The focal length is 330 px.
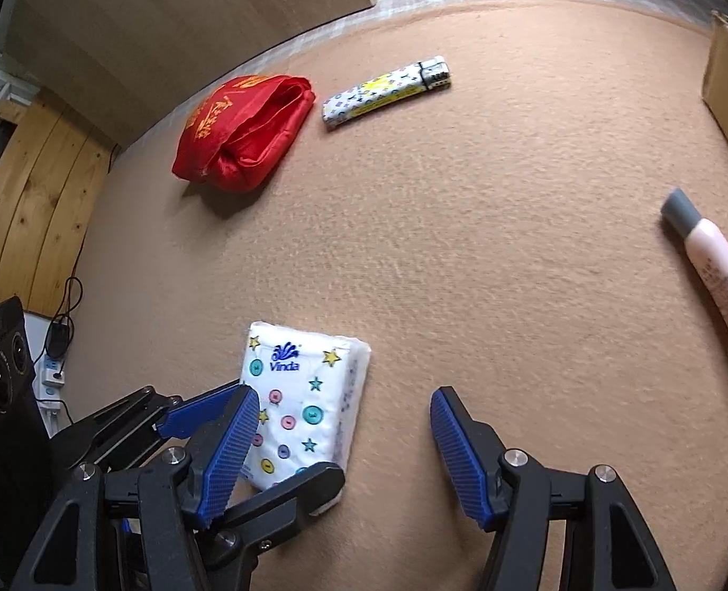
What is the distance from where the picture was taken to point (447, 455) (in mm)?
94

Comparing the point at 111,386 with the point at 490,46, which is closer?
the point at 490,46

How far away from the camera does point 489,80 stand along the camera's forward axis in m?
0.136

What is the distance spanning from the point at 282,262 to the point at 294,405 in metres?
0.080

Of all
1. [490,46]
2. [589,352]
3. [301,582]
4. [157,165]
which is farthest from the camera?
[157,165]

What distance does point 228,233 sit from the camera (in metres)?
0.200

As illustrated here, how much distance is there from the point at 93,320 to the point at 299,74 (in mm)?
381

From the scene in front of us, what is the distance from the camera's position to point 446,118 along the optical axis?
0.469 feet

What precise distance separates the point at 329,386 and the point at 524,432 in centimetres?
7.3

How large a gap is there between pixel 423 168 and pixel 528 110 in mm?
62

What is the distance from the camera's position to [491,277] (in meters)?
0.118

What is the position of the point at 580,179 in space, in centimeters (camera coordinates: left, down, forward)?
(-8.9, -4.8, 10.7)

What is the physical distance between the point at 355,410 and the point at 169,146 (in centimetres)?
37.5

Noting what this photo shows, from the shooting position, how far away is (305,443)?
11.3 cm

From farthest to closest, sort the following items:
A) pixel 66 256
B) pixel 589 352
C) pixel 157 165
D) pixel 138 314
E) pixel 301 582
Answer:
pixel 66 256 > pixel 157 165 > pixel 138 314 > pixel 301 582 > pixel 589 352

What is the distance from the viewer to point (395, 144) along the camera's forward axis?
15.3 cm

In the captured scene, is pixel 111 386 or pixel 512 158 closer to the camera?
pixel 512 158

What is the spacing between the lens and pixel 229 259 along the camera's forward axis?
0.193 m

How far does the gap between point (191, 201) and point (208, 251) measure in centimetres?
6.8

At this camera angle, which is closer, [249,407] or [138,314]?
[249,407]

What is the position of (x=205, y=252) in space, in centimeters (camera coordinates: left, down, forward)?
(11.0, -3.1, 20.8)

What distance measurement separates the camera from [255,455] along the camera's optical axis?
0.403 ft

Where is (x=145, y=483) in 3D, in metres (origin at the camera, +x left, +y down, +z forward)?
(0.052, 0.045, 0.056)
